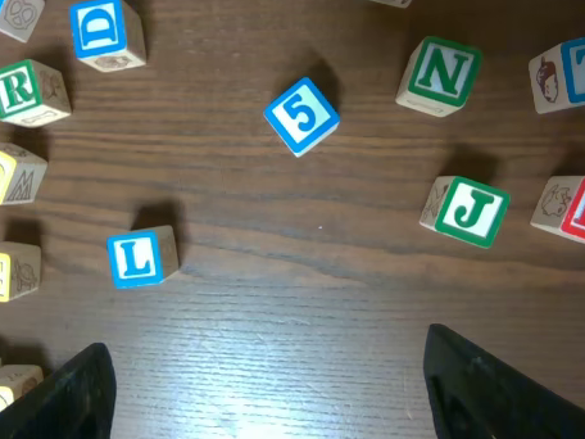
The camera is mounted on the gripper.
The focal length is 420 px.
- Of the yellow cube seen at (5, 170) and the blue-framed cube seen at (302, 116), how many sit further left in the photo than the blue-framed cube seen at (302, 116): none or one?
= one
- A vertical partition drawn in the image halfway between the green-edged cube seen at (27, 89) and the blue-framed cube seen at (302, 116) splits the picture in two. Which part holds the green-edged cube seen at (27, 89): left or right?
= left
